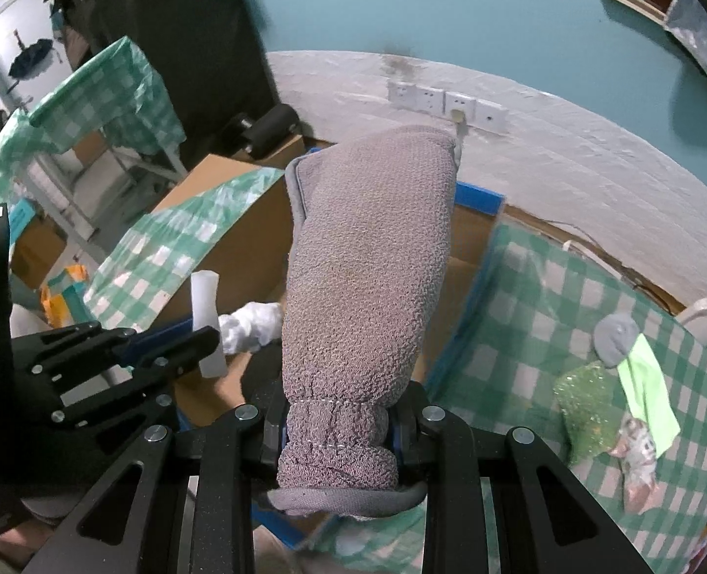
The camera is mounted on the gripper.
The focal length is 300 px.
[request] Say the depth of the surface at (226, 241). Answer in cm. Reply in plain English.
[reply] The camera sees the surface at (226, 241) at a depth of 28.3 centimetres.
[request] how far apart the surface at (392, 437) and the surface at (226, 241)
Answer in cm. Reply in plain English.
[reply] Measured in 3D, the distance from the surface at (392, 437) to the surface at (226, 241) is 26.1 centimetres.
[request] Say how far the surface at (328, 332) is from the surface at (105, 424). Answer in cm. Reply in plain English.
[reply] The surface at (328, 332) and the surface at (105, 424) are 9.8 centimetres apart.
[request] What is the depth value of the surface at (105, 424)? Answer in cm. Reply in plain English.
[reply] In this image, the depth of the surface at (105, 424) is roughly 7.9 centimetres.
[request] Between the surface at (542, 244) and the surface at (332, 141), how far is it? Answer in cm. Reply in plain English.
[reply] The Euclidean distance from the surface at (332, 141) to the surface at (542, 244) measures 93.6 centimetres.
[request] Okay, how far behind the surface at (328, 332) does the surface at (332, 141) sit? Answer in cm. Reply in plain English.
[reply] Subtracting the depth of the surface at (328, 332) from that of the surface at (332, 141) gives 95.8 centimetres.
[request] Looking at this photo, is the surface at (542, 244) or the surface at (258, 127) farther from where the picture was taken? Reply in plain English.
[reply] In terms of distance to the camera, between the surface at (542, 244) and the surface at (258, 127) the larger belongs to the surface at (258, 127).
[request] Camera-to-surface at (392, 437) range? Answer in cm. Reply in plain English.
[reply] The surface at (392, 437) is at a depth of 8.0 centimetres.
